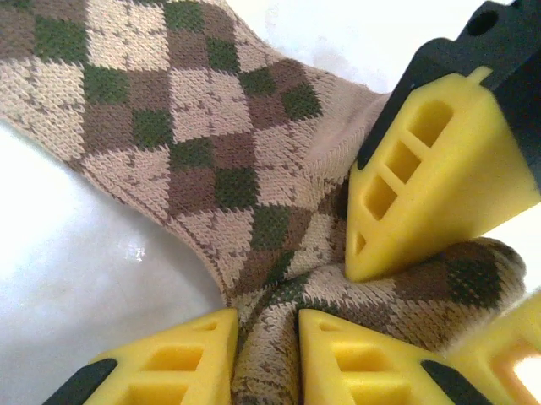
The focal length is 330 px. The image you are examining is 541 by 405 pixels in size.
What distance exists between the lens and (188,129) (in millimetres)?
96

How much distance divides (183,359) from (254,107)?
2.91 inches

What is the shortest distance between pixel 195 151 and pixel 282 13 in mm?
85

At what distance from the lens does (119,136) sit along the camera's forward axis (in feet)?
0.292

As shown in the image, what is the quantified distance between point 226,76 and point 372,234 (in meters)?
0.067

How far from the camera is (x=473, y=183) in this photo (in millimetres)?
79

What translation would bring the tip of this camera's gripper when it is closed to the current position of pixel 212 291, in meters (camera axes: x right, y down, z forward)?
(-0.016, -0.009, 0.005)

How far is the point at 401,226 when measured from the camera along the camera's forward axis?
0.268 feet

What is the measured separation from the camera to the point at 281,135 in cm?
10.2

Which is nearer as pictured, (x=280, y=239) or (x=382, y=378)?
(x=382, y=378)

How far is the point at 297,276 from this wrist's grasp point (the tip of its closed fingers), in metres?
0.016

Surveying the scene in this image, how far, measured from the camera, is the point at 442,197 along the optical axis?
78mm

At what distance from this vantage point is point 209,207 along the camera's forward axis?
3.47 inches

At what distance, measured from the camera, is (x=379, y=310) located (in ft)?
0.276

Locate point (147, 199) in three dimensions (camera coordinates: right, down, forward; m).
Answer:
(-0.030, -0.001, 0.086)

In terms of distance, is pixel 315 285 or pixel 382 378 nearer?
pixel 382 378

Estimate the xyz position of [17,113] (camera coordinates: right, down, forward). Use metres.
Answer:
(-0.063, -0.023, 0.084)

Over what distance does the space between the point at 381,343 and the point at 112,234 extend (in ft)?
0.239

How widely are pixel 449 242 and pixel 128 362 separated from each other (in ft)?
0.283

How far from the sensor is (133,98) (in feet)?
0.307

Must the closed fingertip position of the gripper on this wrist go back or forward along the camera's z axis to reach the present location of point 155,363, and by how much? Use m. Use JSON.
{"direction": "back", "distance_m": 0.025}

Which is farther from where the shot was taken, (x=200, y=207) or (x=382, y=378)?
(x=200, y=207)

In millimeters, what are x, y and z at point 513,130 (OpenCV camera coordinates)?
(54, -16, 71)

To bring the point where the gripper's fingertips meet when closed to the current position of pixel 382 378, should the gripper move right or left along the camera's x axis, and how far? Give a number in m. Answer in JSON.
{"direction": "right", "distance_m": 0.020}

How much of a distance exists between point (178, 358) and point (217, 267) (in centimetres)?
2.3
